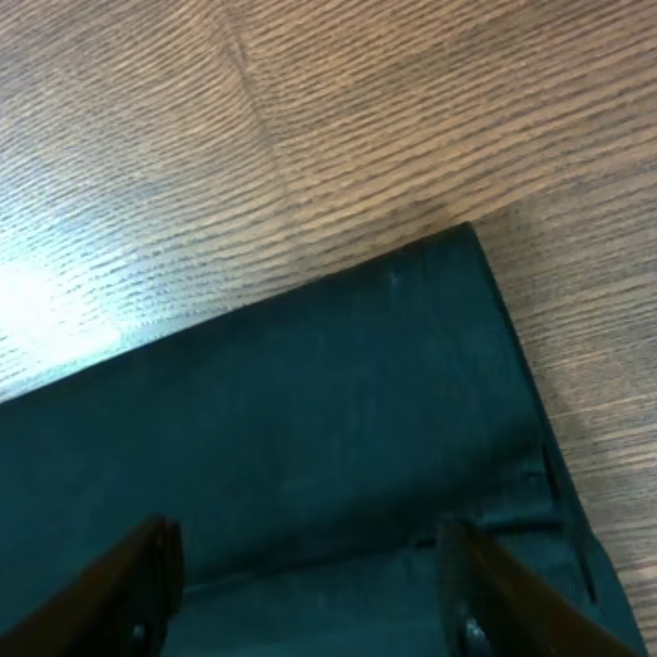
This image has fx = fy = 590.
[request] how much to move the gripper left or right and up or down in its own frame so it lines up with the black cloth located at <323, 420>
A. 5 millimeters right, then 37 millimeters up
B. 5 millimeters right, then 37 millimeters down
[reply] B
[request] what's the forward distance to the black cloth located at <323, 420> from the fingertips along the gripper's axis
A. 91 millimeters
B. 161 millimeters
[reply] A
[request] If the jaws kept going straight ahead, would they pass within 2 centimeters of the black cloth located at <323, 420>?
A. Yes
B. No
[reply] B
